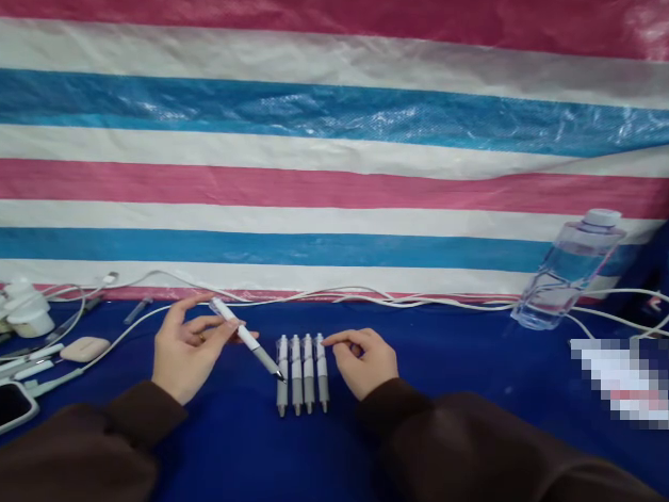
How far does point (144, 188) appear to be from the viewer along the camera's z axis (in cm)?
48.1

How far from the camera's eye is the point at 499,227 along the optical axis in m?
0.56

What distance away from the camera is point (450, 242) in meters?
0.57

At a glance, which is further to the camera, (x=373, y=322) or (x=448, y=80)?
(x=373, y=322)

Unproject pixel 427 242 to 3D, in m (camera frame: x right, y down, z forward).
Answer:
(0.153, -0.017, 0.575)

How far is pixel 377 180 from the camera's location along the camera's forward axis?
507mm

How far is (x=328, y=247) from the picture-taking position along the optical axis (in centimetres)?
56.5

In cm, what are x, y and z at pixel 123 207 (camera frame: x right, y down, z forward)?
(-31.8, -8.5, 49.4)

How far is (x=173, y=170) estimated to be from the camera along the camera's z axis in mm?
475

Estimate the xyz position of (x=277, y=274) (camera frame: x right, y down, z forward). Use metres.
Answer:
(-0.100, 0.056, 0.568)

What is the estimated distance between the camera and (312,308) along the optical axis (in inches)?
21.80

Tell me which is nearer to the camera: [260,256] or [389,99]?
[389,99]

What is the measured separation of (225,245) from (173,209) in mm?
105

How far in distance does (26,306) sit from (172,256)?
21.1cm

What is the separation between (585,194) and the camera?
1.722 ft

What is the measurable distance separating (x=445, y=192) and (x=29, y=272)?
2.331ft

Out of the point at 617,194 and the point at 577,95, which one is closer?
the point at 577,95

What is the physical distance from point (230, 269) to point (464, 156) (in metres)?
0.41

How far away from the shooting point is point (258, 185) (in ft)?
1.63

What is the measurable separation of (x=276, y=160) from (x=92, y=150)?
9.69 inches

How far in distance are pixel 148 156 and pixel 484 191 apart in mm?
487
